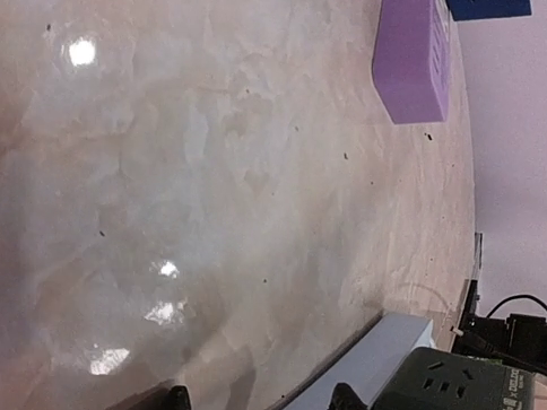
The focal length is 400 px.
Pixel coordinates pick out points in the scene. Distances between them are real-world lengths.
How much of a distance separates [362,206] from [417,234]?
111mm

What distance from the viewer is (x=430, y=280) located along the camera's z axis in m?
0.322

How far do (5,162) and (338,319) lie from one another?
147 millimetres

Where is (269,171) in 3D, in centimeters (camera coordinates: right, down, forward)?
(-0.1, -1.0, 12.2)

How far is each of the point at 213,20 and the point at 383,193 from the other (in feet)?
0.460

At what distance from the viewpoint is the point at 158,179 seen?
0.288 ft

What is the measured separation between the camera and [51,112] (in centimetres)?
6.5

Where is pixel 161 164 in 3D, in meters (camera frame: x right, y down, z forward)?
(-0.026, -0.009, 0.088)

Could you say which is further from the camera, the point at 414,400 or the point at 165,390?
the point at 414,400

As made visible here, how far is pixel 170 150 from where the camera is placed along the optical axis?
90mm

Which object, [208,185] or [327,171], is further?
[327,171]

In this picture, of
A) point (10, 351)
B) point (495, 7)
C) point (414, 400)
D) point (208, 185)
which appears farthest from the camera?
point (495, 7)

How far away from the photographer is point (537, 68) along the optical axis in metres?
0.490

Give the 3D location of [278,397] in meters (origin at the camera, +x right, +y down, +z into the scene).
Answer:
(0.002, 0.070, 0.134)

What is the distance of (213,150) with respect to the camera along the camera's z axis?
0.102m

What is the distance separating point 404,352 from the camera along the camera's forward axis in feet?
0.564

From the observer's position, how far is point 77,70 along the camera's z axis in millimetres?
69

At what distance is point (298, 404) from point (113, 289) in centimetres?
9.3

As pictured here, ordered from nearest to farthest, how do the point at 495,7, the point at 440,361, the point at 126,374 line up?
the point at 126,374 → the point at 440,361 → the point at 495,7

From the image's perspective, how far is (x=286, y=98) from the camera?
0.423 feet

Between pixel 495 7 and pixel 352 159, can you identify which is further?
pixel 495 7

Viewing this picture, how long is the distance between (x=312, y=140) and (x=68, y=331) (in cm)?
10.4
